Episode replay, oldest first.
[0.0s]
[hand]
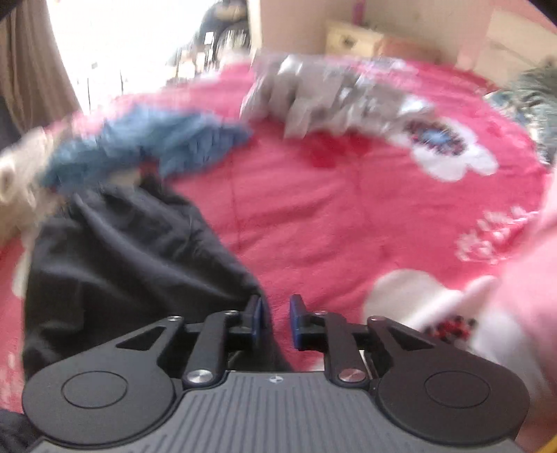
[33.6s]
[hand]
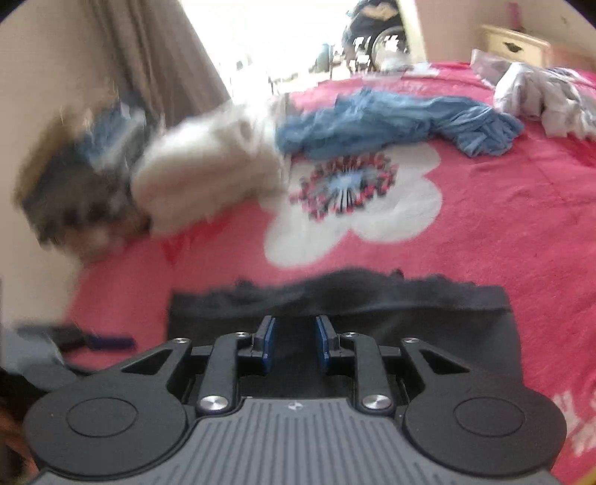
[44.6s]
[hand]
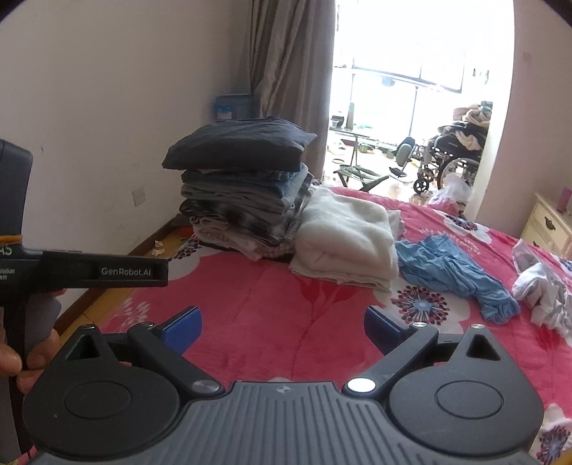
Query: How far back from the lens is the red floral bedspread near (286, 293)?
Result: 49.3 cm or so.
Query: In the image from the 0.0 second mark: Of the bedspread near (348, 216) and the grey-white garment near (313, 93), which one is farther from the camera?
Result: The grey-white garment is farther.
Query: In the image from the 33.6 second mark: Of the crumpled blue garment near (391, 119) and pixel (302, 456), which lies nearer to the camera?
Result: It looks like pixel (302, 456) is nearer.
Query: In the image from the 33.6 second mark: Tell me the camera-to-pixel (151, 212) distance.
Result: The depth is 37.1 cm.
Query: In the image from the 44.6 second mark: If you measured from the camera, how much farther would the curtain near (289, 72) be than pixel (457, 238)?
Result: I'd say 101.5 cm.
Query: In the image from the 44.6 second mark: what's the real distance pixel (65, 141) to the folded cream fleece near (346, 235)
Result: ~128.8 cm
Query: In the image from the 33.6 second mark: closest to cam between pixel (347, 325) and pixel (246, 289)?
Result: Pixel (347, 325), by the look of it.
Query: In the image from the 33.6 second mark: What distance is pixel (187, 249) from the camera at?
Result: Close to 33.6 cm.
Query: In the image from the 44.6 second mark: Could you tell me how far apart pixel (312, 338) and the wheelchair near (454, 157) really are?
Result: It comes to 214.2 cm.
